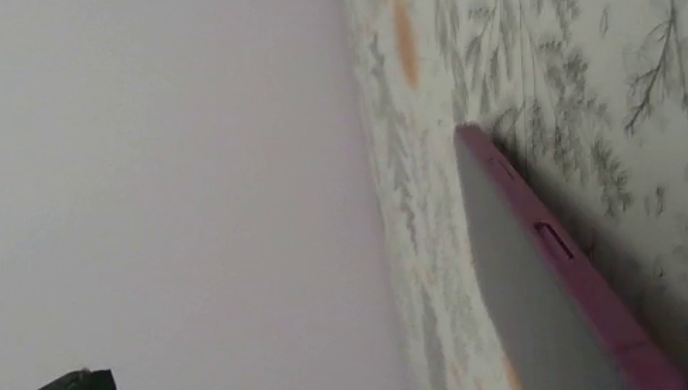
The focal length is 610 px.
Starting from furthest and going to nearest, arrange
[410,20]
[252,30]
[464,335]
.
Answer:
[252,30] > [464,335] > [410,20]

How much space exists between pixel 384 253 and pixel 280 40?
23.7cm

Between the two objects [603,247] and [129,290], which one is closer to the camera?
[603,247]

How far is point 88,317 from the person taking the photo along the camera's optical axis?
61.3 centimetres

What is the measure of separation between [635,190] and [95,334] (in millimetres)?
599

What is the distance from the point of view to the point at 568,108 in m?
0.142

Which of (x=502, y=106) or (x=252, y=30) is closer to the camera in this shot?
(x=502, y=106)

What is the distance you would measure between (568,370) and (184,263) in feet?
1.749

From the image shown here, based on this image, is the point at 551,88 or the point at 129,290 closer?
the point at 551,88

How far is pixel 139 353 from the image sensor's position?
63.0cm

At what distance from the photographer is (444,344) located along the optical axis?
0.393m

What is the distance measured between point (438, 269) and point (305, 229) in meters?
0.282

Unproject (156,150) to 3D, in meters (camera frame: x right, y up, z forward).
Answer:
(-0.173, 0.042, 0.580)

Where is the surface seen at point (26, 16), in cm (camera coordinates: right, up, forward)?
(-27.1, 15.3, 53.7)

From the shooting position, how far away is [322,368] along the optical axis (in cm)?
66.1

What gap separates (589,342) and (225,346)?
0.578m

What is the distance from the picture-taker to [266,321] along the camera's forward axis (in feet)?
2.095

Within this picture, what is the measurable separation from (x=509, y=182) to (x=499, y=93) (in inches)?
1.79

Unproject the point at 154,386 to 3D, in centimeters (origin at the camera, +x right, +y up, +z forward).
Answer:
(-19.1, -19.5, 64.1)

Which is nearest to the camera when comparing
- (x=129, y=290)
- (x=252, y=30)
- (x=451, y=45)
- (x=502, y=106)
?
(x=502, y=106)

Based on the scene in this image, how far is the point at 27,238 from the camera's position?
58.7 cm

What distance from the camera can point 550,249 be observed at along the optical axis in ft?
0.397

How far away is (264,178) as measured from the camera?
60.1cm
